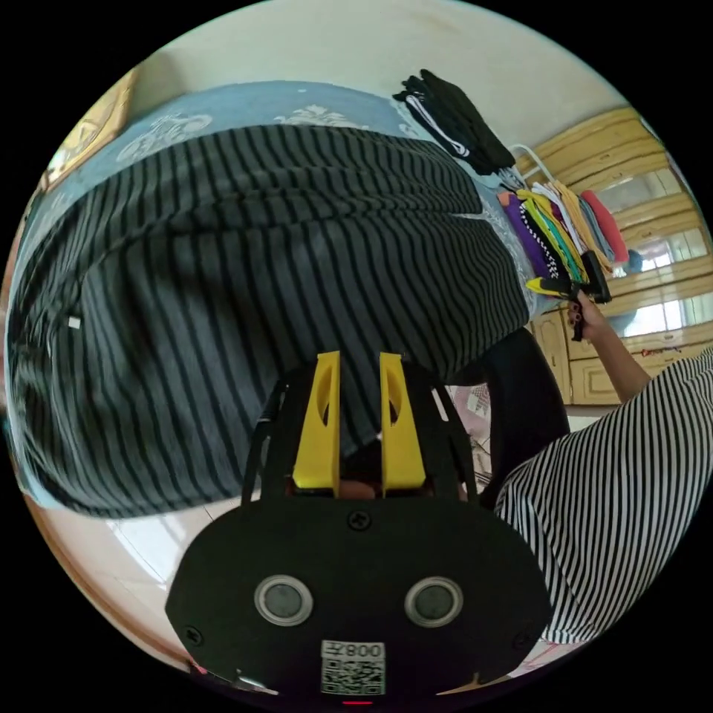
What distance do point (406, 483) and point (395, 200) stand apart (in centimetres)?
42.3

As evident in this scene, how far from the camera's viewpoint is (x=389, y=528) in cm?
4.5

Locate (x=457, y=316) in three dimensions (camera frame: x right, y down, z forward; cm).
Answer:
(17.6, -8.3, 33.8)

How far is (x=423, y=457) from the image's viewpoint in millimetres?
69

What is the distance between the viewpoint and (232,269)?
0.679 feet

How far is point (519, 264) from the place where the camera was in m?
0.546

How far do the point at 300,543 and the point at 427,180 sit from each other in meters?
0.625

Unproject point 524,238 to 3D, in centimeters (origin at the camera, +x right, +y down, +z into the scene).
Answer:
(66.3, -49.7, 57.8)

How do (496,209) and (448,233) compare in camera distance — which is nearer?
(448,233)

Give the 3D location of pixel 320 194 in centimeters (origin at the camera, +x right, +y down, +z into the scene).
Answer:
(-5.6, -25.3, 25.1)

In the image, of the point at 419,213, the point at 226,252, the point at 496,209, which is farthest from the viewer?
the point at 496,209

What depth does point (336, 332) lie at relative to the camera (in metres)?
0.256

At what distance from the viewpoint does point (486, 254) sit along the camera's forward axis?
41.4 cm

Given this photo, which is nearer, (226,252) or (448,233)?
(226,252)

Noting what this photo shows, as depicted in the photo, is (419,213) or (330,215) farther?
(419,213)

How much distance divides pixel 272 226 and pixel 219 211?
76mm

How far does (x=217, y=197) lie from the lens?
0.185 metres

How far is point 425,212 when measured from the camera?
0.347 m

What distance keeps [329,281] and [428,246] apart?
207mm

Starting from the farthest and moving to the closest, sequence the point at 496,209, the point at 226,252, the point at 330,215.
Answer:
the point at 496,209 → the point at 330,215 → the point at 226,252

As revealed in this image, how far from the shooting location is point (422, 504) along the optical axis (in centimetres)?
5.0

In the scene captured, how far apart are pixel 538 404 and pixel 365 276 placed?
0.507 meters

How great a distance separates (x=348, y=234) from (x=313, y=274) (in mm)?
83
